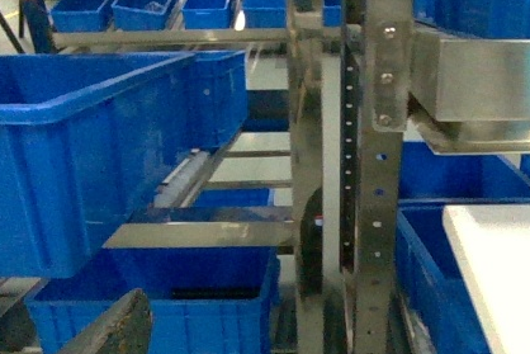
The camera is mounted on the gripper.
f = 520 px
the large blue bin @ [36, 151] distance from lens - 0.44 m
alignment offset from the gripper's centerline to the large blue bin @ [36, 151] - left 0.26 m, down 0.12 m
